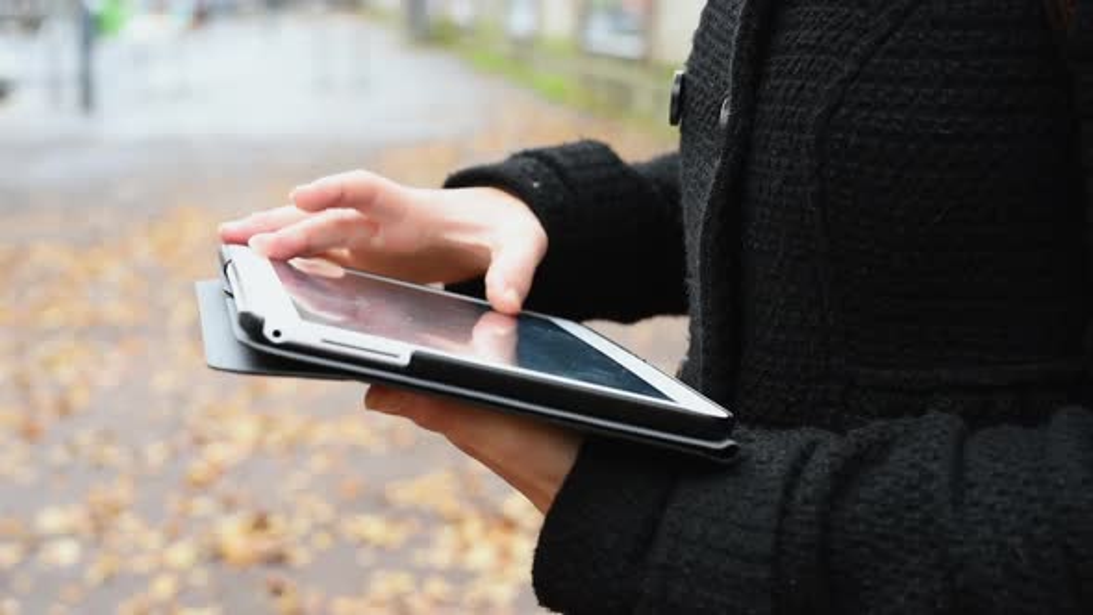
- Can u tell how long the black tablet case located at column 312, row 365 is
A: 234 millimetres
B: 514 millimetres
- A: 234 millimetres
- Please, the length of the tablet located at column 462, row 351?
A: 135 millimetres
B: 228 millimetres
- B: 228 millimetres
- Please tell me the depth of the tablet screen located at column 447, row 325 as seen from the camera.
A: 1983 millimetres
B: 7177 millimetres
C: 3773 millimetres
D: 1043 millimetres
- D: 1043 millimetres
